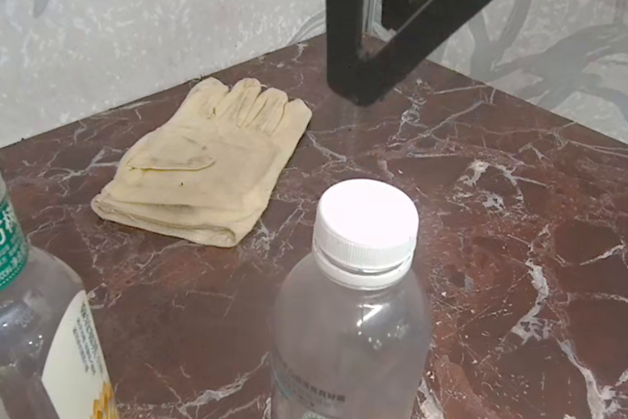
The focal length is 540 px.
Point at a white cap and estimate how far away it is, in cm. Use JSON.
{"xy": [367, 216], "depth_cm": 20.5}
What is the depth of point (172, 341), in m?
0.366
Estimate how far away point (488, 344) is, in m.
0.389
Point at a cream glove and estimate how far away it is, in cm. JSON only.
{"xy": [194, 179], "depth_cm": 49.0}
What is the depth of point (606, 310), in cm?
42.6
